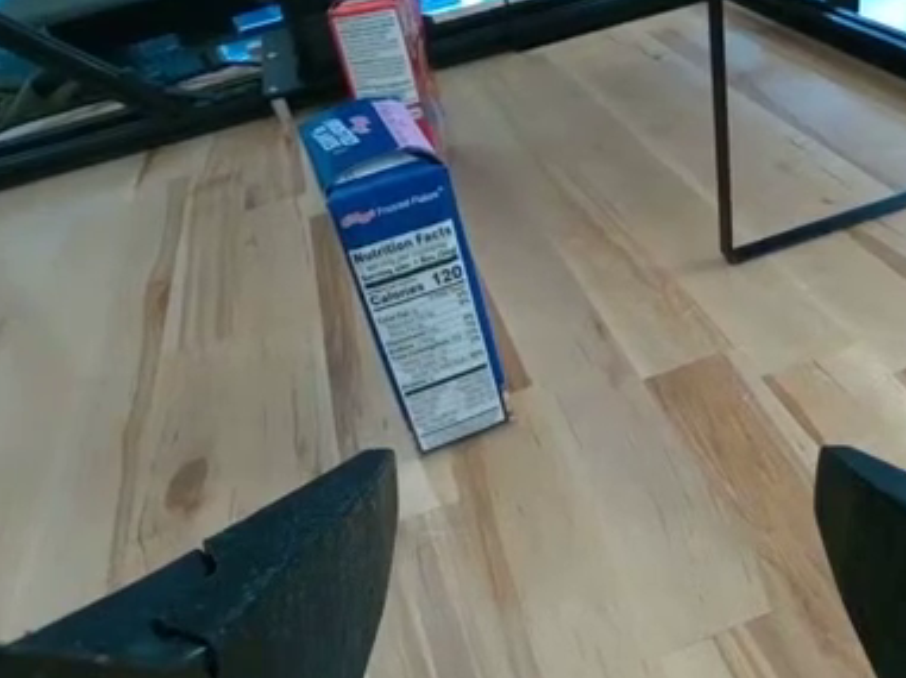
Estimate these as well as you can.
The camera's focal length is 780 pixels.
The real-world width of the blue box at x=381, y=174 is close to 4.0 cm.
The estimated depth of the blue box at x=381, y=174 from the camera is 24.8 cm.
The length of the blue box at x=381, y=174 is about 13.5 cm.
